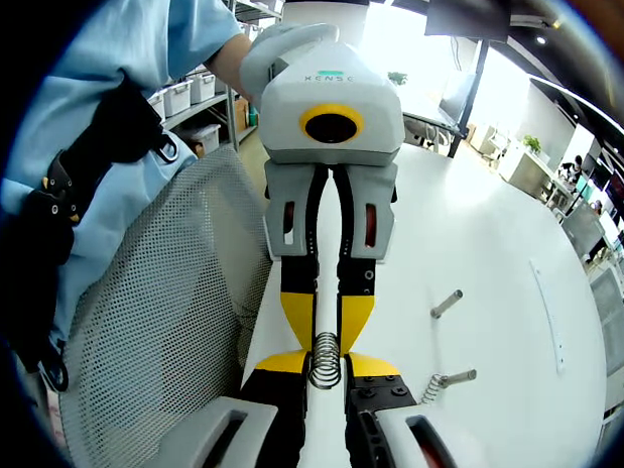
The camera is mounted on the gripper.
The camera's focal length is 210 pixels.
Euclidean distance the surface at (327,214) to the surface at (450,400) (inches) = 13.2
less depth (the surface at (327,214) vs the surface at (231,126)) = surface at (327,214)
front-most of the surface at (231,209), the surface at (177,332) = surface at (177,332)
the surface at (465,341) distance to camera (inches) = 8.2
